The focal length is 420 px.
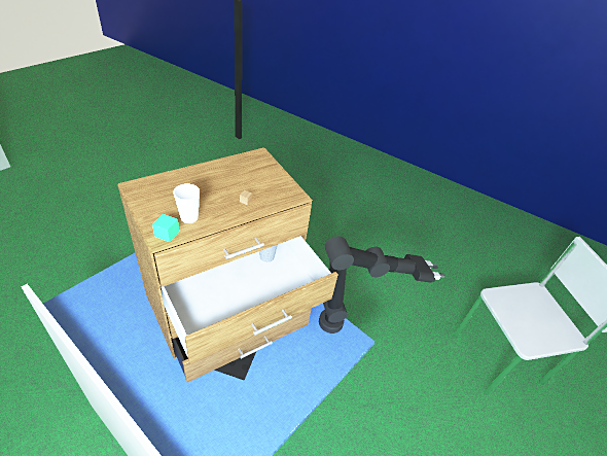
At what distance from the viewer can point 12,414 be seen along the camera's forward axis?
205.2 cm

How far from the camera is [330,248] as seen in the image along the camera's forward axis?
4.242 ft

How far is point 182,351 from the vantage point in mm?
1440

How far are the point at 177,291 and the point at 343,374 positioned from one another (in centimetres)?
63.9

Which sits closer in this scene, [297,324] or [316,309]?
[297,324]

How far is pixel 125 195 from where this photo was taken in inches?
47.04

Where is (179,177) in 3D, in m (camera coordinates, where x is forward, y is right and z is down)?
(1.279, -0.382, -0.155)

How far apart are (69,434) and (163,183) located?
1.553 metres

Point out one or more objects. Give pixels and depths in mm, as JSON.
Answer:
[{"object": "cup", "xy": [187, 206], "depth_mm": 1090}, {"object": "cube", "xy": [166, 228], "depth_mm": 1056}]

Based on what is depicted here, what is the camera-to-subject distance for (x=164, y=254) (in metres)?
1.065

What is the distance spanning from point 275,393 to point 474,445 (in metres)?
1.420

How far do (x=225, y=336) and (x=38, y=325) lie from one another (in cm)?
186.4

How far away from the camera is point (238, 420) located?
1.303m

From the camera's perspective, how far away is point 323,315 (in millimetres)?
1581

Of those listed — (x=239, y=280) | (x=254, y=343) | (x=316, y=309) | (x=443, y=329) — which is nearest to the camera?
(x=239, y=280)

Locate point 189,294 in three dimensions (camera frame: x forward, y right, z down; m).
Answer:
(1.291, -0.355, 0.209)

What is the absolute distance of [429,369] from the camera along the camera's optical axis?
2.484 m

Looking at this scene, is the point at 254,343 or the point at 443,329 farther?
the point at 443,329
